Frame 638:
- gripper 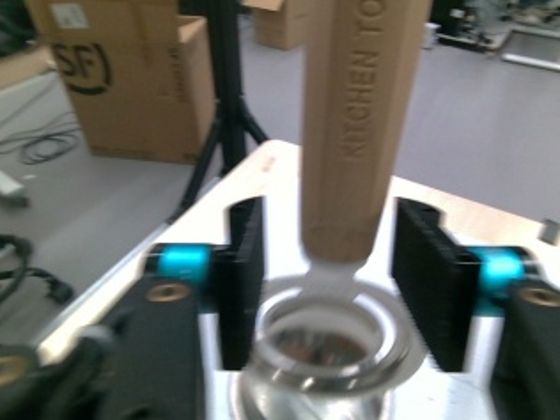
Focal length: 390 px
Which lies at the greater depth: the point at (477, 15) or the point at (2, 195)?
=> The point at (477, 15).
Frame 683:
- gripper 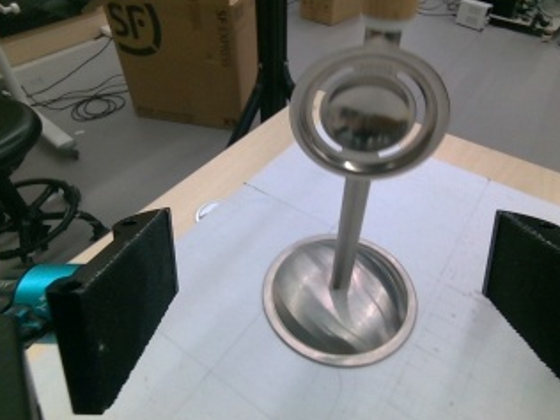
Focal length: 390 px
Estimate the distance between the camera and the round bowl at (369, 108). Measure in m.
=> 0.21 metres.
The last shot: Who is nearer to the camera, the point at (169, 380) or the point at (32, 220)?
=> The point at (169, 380).
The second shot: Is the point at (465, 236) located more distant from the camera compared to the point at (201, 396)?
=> Yes.
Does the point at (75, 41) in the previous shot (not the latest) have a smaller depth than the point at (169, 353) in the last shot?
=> No.
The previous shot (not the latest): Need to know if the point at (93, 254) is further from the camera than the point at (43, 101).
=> No.
